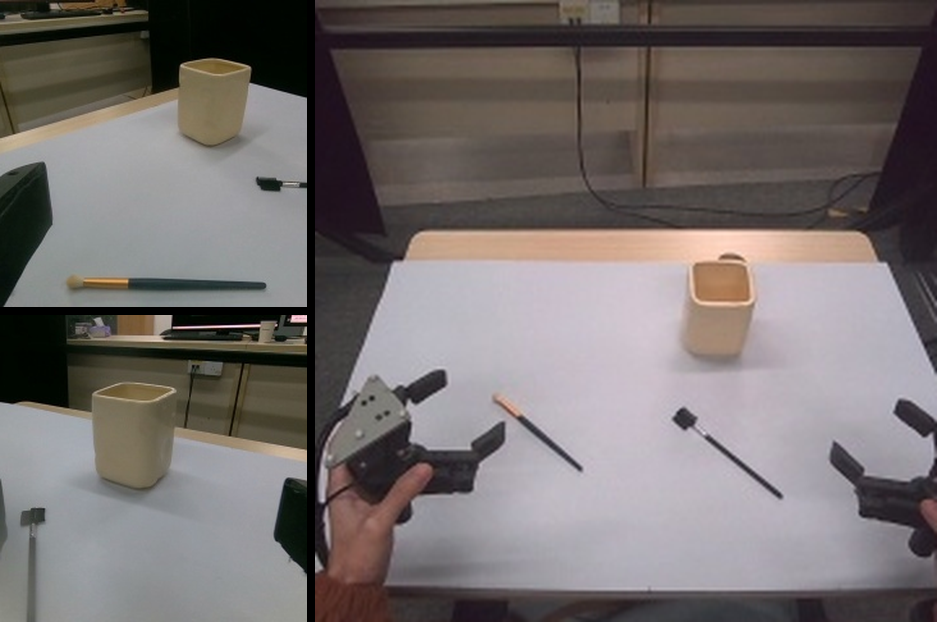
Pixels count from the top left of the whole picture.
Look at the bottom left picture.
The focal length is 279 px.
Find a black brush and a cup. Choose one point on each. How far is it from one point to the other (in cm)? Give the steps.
Black brush: at (32, 565), depth ≈ 23.8 cm
Cup: at (134, 434), depth ≈ 30.0 cm
Offset across the image ≈ 15.1 cm
Depth offset = 30.0 - 23.8 = 6.2 cm
Total distance = √(offset across the image² + depth offset²) = √(15.1² + 6.2²) = 16.3 cm
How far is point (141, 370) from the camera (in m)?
1.574
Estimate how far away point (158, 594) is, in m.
0.212
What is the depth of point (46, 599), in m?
0.209
